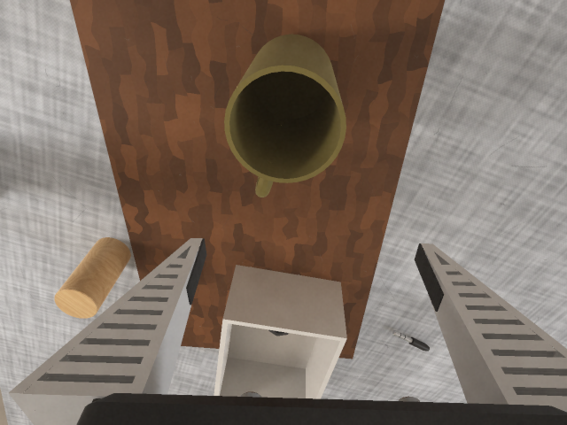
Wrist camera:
Measured at the fingertips, my distance to the cylinder is 29.1 cm.
Seen from the wrist camera, the bin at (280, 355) is offset from the fingertips by 2.0 cm to the left.
For the fingers to line up with the plug, the hand should shift 15.3 cm to the right.
From the end effector fingertips to the mug it is 18.9 cm.
Point (221, 246) is positioned to the gripper's left.
